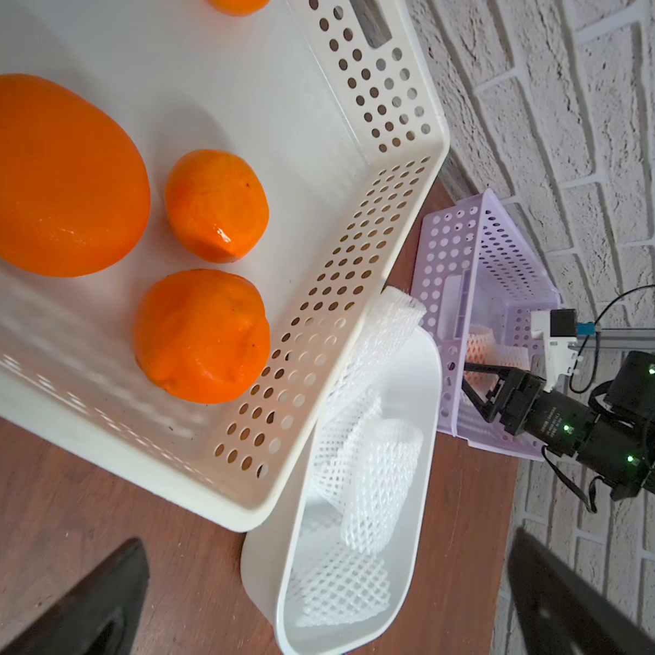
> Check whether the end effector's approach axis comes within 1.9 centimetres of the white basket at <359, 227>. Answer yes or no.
no
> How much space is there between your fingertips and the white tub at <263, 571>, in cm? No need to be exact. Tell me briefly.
Around 18 centimetres, I'd say.
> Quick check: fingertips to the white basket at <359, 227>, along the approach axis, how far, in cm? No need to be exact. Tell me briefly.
Around 26 centimetres forward.
